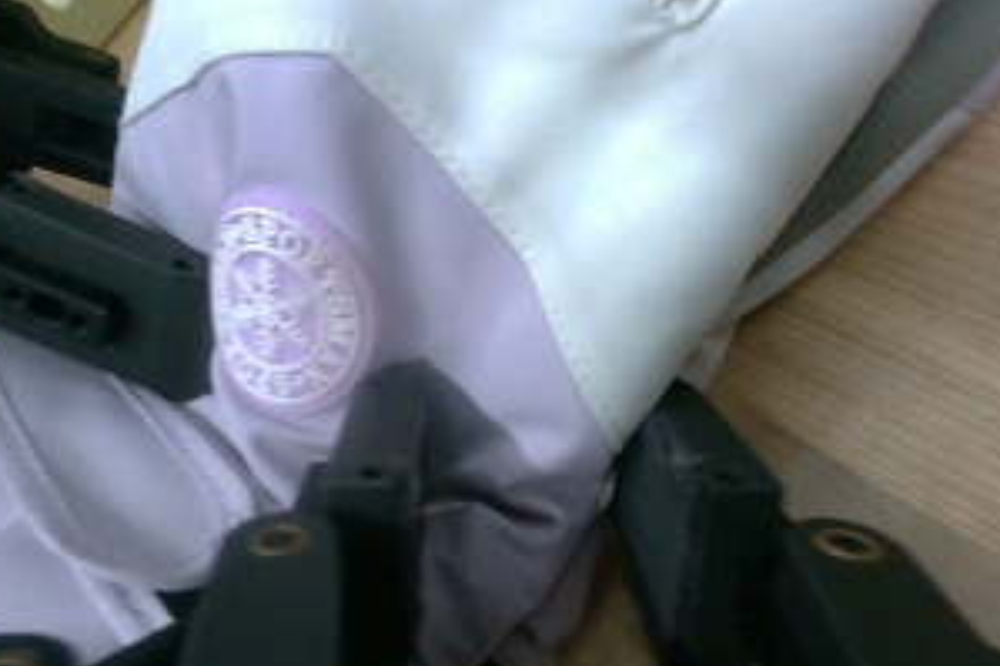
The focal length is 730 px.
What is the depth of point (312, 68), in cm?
8.0
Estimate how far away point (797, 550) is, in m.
0.067
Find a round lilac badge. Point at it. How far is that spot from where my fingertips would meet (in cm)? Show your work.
Where the fingertips would meet: at (504, 436), depth: about 11.2 cm
Round lilac badge: at (292, 312), depth: about 9.0 cm
Ahead = object depth - fingertip depth = 9.0 - 11.2 = -2.2 cm
Right of the fingertips: about -2.8 cm
Down from the fingertips: about -1.7 cm
Distance = sqrt(ahead^2 + right^2 + down^2) = sqrt((-2.2)^2 + (-2.8)^2 + (-1.7)^2) = 3.9 cm
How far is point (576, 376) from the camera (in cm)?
8.4
